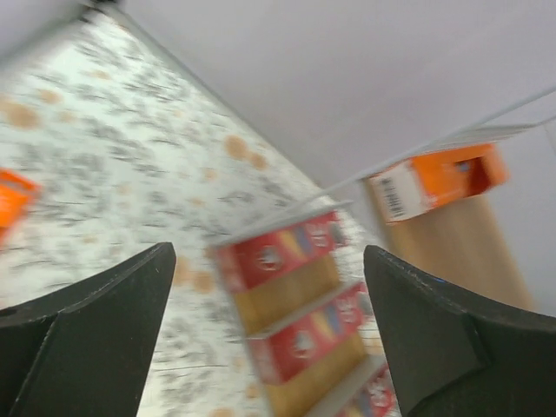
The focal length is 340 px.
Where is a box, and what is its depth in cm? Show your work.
Pixel: (427, 182)
Edge pixels: (431, 153), (448, 202)
Apparent size = sqrt((448 - 431)**2 + (202 - 153)**2) = 52 px
Real size ~ 3.5 cm
Distance from the camera = focal length * real size / apparent size = 340 * 3.5 / 52 = 22.9 cm
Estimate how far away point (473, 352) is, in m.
0.070
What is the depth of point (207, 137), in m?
0.476
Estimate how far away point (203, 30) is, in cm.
45.4
